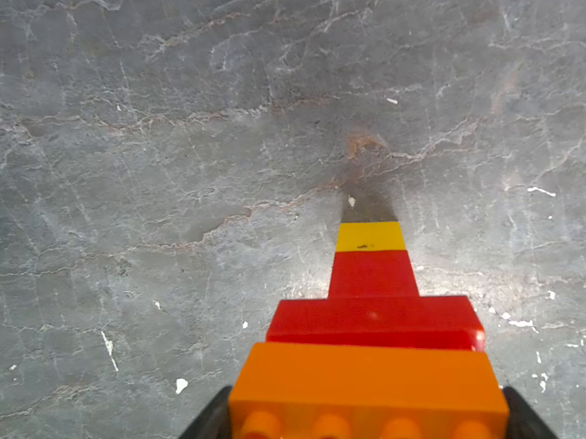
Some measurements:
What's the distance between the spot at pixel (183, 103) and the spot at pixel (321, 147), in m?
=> Roughly 0.071 meters
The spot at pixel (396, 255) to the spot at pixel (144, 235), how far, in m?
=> Roughly 0.138 meters
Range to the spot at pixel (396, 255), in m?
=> Roughly 0.151 meters
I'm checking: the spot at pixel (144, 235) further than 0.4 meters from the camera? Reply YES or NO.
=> NO
